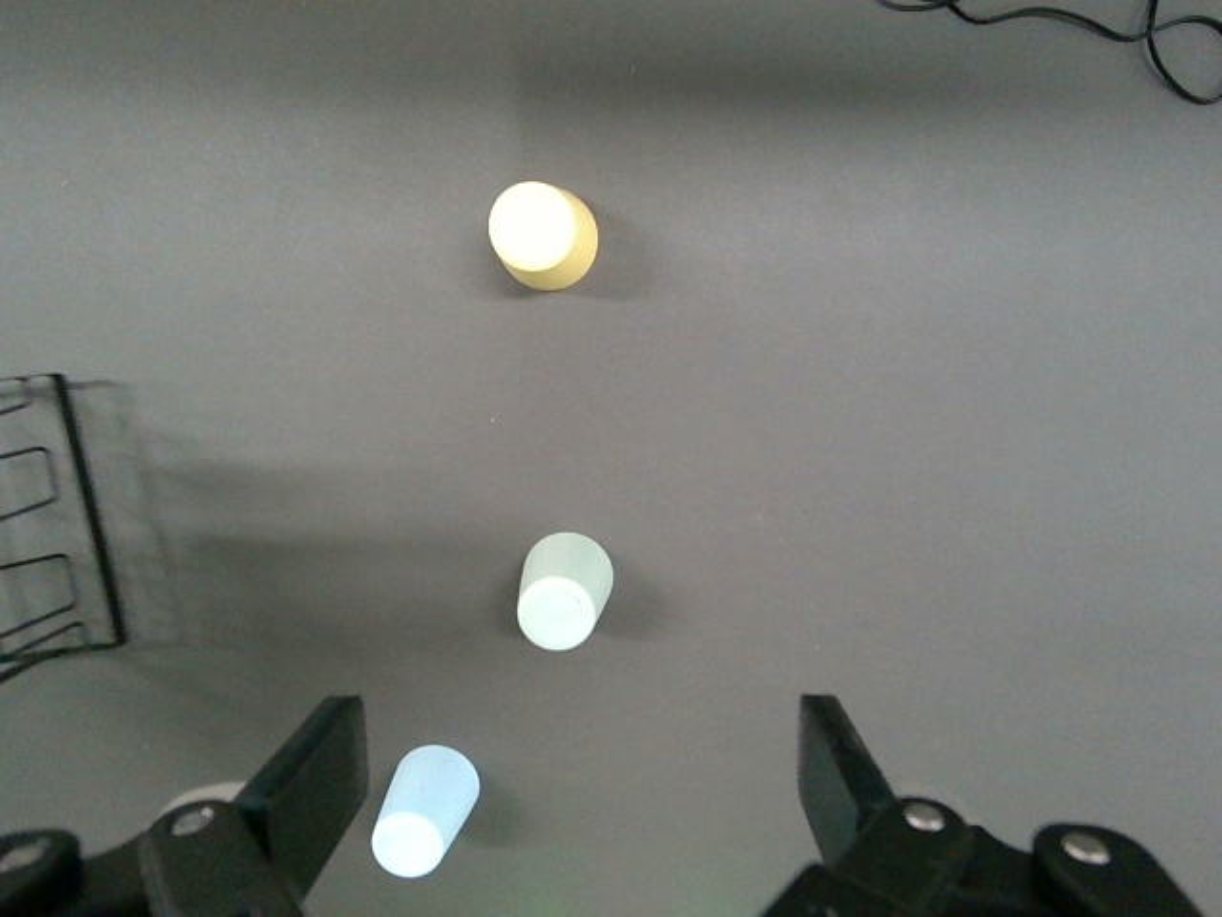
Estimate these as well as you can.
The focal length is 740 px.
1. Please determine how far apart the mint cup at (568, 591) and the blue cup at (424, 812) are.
0.221m.
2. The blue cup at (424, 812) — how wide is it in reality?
0.067m.
